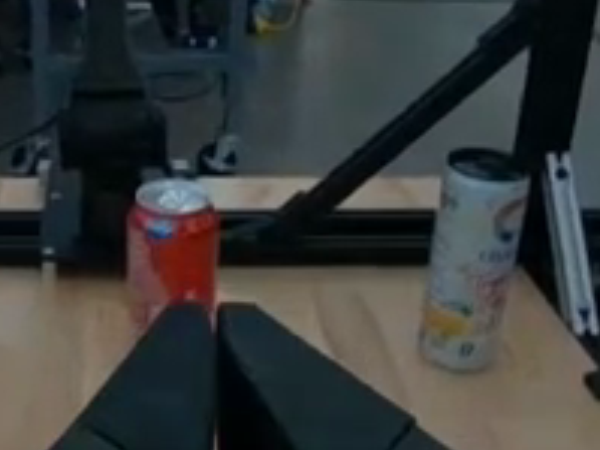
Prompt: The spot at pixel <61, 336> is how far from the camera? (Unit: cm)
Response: Roughly 73.5 cm.

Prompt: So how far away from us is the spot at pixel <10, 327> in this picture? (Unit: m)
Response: Roughly 0.741 m.

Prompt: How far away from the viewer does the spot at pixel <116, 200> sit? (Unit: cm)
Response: Roughly 81.1 cm.

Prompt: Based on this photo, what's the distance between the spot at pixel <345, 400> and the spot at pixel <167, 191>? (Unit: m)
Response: Roughly 0.612 m.

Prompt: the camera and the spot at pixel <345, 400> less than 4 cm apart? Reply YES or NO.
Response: NO.

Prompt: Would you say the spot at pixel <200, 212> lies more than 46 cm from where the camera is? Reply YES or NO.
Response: YES.

